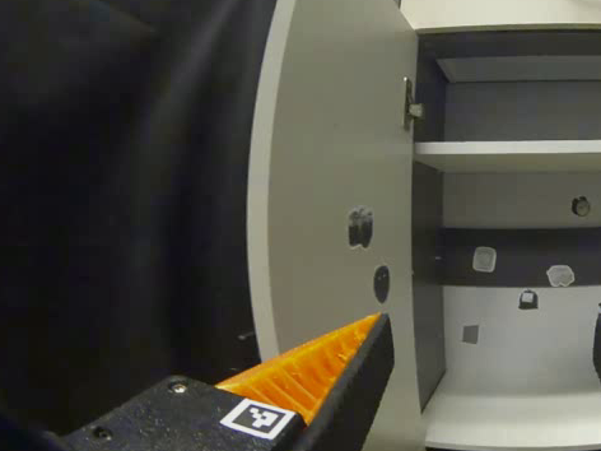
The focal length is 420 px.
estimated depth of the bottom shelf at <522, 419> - 48.6cm.
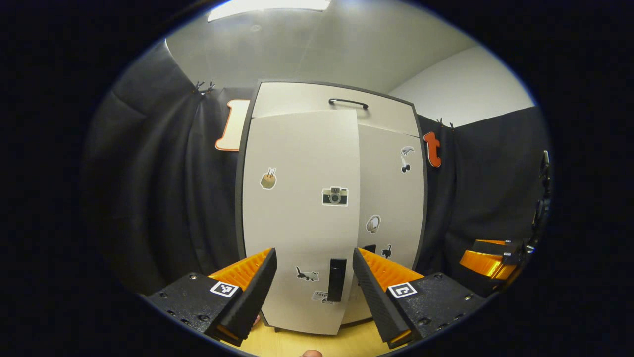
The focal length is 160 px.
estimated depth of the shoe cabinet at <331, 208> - 27.9cm.
